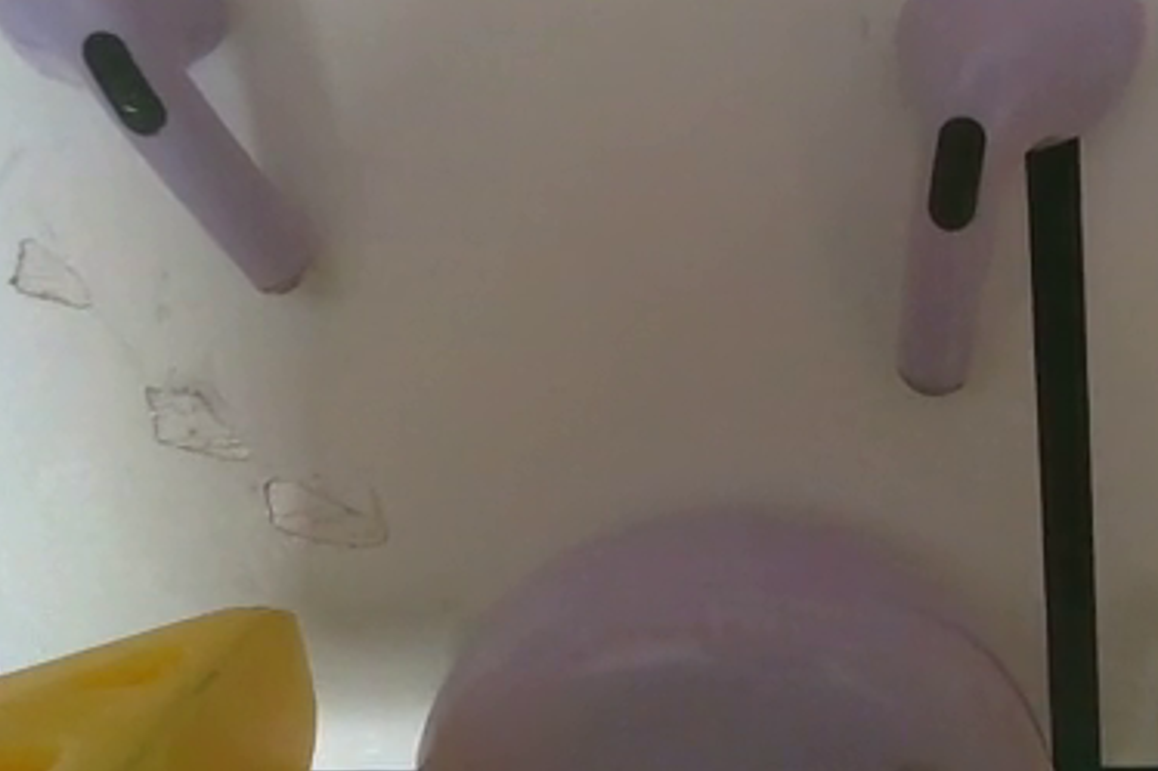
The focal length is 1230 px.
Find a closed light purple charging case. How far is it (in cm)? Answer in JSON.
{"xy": [735, 744], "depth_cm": 8.8}
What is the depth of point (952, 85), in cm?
8.0
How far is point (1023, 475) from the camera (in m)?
0.10
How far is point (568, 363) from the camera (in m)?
0.10
